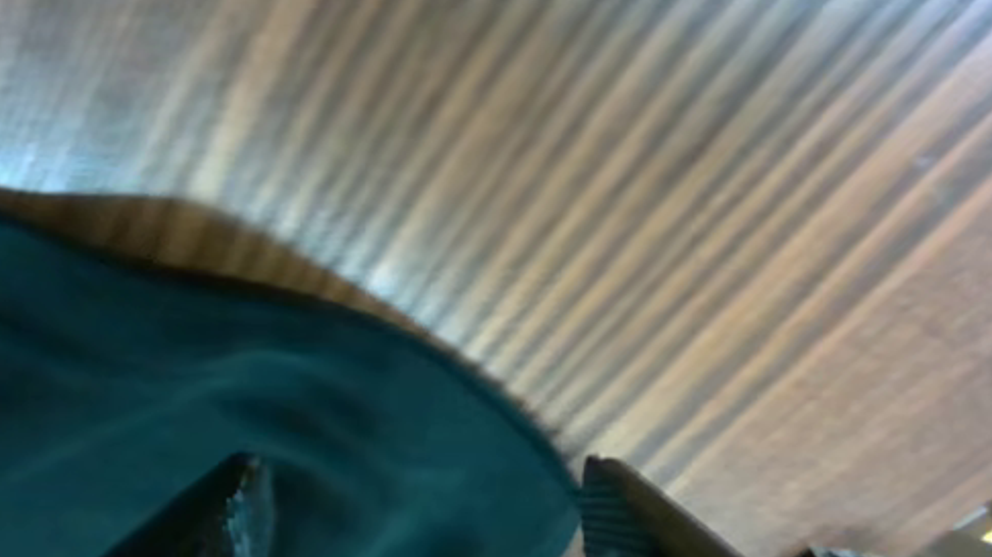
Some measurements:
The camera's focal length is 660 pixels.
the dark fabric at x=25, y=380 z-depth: 4in
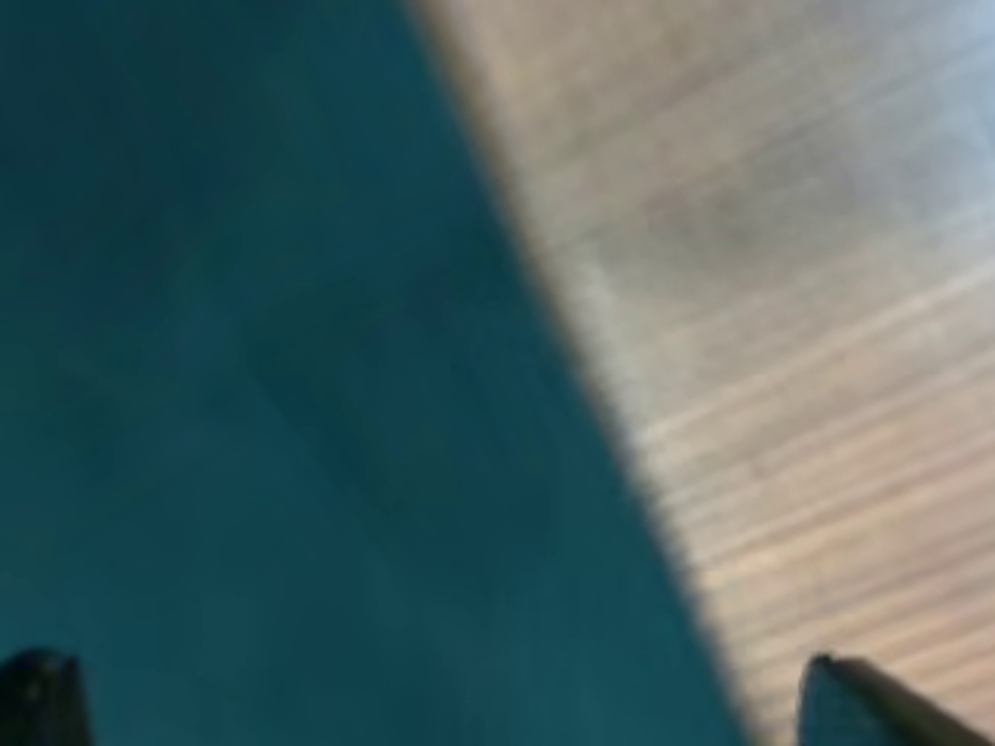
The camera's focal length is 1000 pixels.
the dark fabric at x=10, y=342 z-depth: 6in
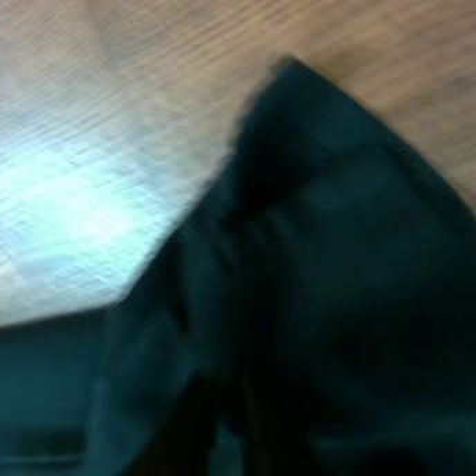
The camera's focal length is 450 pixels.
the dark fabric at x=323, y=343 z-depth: 5in
